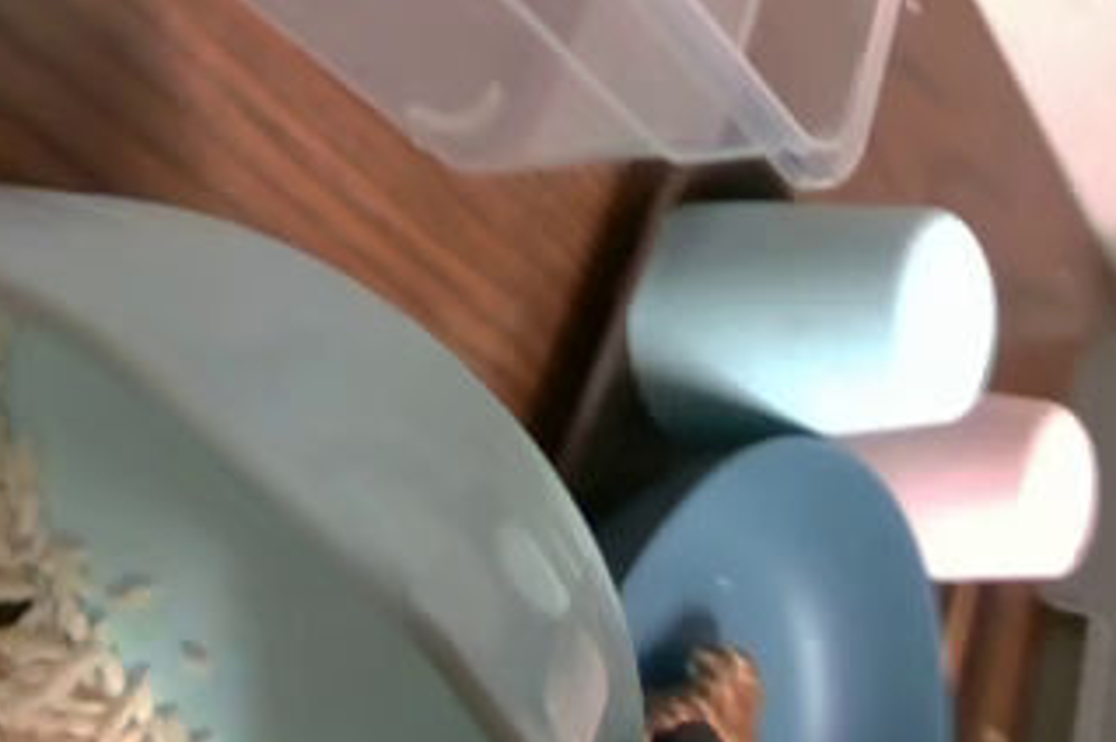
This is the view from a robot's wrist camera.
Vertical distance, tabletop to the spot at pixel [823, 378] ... 5.9 cm
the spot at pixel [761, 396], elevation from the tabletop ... 4.1 cm
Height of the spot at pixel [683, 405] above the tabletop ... 1.6 cm
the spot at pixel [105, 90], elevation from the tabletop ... 0.0 cm
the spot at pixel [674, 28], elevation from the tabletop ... 9.4 cm
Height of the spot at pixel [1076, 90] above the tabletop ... 2.5 cm
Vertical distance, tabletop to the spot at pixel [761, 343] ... 4.4 cm
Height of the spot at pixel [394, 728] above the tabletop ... 12.3 cm
